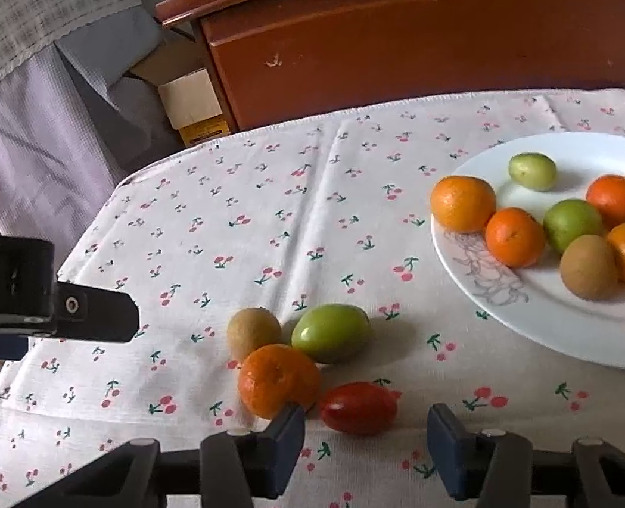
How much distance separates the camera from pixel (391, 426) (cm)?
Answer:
The depth is 16.3 centimeters.
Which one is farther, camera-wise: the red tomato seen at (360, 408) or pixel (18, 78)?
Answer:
Pixel (18, 78).
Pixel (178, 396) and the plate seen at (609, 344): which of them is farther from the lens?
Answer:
Pixel (178, 396), by depth.
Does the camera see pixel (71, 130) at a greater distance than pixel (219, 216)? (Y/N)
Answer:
Y
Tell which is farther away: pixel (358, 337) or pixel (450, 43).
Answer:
My answer is pixel (450, 43).
